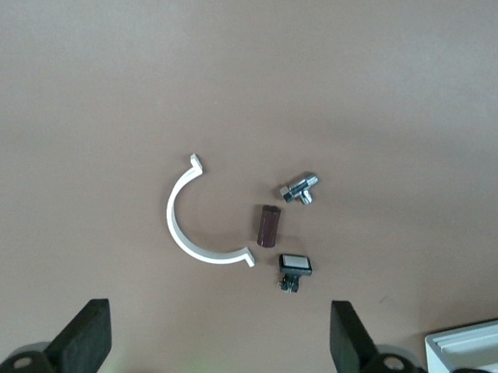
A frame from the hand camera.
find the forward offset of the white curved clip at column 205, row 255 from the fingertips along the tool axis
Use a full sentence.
Projected onto the approach axis, the distance from the fingertips to the white curved clip at column 205, row 255 comes to 42.2 centimeters.
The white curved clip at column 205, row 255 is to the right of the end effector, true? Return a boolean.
False
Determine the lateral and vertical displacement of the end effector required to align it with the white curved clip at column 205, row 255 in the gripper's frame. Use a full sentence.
Aligning the claw with the white curved clip at column 205, row 255 in the gripper frame takes 5.1 centimeters left and 9.5 centimeters down.
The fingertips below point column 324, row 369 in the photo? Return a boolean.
False.
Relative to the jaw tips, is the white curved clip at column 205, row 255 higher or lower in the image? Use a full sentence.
The white curved clip at column 205, row 255 is higher in the image.
